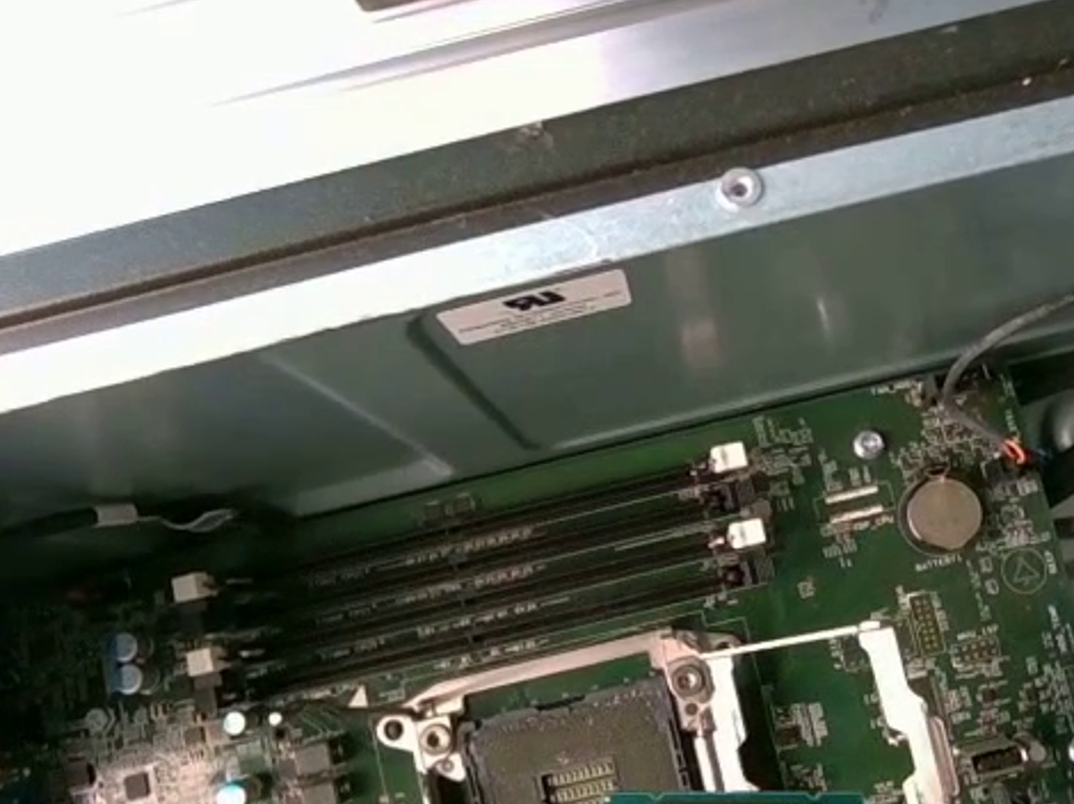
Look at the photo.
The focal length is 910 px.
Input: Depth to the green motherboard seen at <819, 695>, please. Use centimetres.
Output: Looks like 24.7 centimetres.
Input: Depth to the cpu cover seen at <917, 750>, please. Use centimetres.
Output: Looks like 24.4 centimetres.
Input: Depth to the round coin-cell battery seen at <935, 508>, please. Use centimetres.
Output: Looks like 24.6 centimetres.
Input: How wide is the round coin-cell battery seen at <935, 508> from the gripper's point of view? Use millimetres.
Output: Close to 21 millimetres.
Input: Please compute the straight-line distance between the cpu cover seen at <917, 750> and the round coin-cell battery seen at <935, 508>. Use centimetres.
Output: 6.6 centimetres or so.
